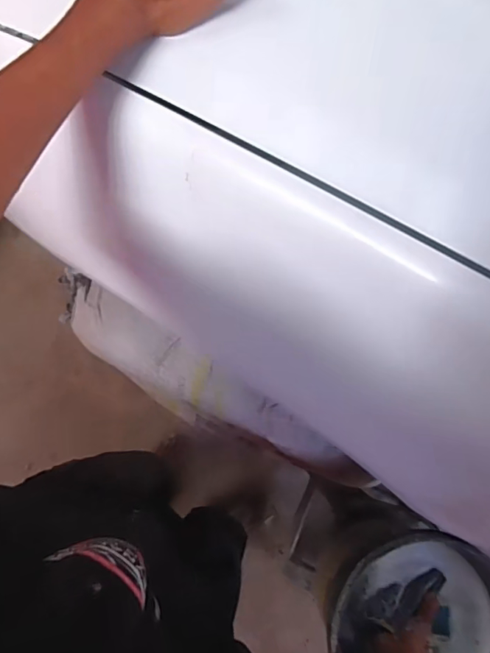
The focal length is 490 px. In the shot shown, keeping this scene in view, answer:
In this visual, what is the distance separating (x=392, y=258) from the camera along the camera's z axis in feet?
1.202

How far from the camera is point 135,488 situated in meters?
0.745

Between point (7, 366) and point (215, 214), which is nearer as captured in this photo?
point (215, 214)

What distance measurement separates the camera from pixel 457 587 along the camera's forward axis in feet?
2.650

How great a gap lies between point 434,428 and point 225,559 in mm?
458

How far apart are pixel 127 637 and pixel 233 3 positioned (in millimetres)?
617

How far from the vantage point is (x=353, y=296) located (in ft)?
1.322

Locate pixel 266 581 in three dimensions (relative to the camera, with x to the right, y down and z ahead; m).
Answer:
(0.063, 0.739, 1.389)

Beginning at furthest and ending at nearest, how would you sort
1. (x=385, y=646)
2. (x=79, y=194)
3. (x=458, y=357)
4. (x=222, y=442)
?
1. (x=222, y=442)
2. (x=385, y=646)
3. (x=79, y=194)
4. (x=458, y=357)

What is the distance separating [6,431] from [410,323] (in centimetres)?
149.7

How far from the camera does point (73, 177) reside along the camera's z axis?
499 mm

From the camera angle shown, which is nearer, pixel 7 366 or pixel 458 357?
pixel 458 357

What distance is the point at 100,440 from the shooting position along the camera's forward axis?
1575 millimetres

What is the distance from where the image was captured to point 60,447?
1552 mm

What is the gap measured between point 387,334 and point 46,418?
4.639ft

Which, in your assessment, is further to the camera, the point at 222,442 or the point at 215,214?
the point at 222,442

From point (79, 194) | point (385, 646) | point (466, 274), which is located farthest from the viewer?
point (385, 646)

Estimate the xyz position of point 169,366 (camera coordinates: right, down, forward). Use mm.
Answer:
(-128, 68, 824)

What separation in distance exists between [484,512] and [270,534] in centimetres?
105.0

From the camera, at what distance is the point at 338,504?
1.099 m

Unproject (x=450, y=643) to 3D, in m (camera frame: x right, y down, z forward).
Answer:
(0.337, 0.520, 0.782)

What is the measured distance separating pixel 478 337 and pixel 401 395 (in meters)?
0.103

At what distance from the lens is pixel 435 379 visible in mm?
396
